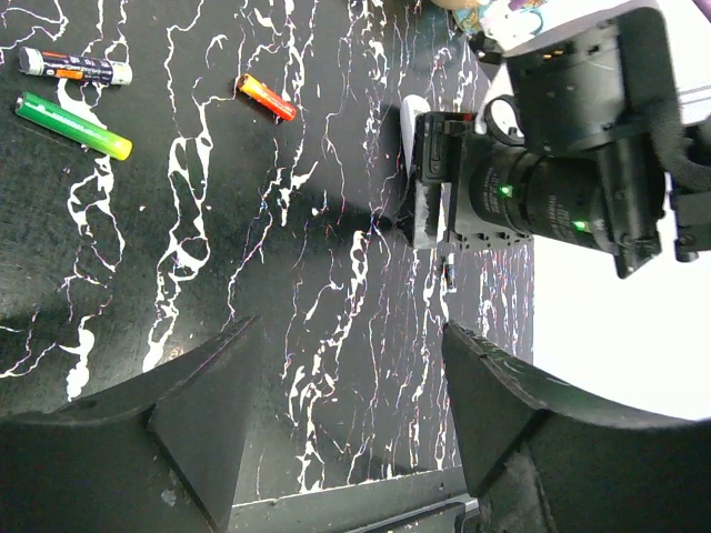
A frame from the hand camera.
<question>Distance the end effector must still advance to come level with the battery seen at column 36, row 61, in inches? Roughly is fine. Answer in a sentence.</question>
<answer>Only counting the approach direction, the battery seen at column 36, row 61 is forward of the fingertip plane by 4in.</answer>
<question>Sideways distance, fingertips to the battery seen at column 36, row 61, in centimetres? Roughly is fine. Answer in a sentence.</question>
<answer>Seen from the wrist camera, the battery seen at column 36, row 61 is offset from the fingertips by 13cm to the left.</answer>
